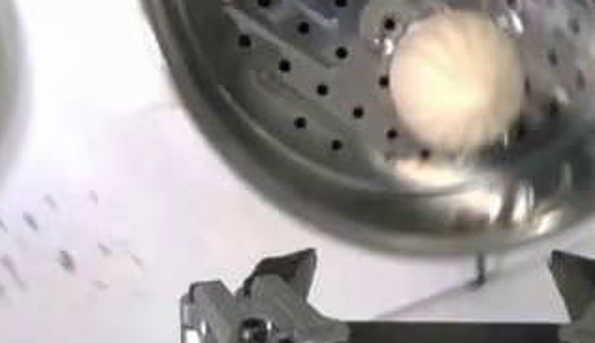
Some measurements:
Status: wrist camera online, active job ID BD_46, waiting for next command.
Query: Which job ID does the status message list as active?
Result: The active job ID is BD_46.
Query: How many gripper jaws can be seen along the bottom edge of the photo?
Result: Two jaws
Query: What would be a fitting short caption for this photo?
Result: Pale round item in a metal strainer
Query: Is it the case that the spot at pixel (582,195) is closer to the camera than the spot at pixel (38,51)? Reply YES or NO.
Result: YES
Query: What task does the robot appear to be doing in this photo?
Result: It seems to be picking up or placing a round, pale item in a perforated metal container.
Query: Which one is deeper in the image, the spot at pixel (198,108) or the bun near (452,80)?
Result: The bun near (452,80)
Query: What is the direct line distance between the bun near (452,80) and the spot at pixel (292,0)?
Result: 10.3cm
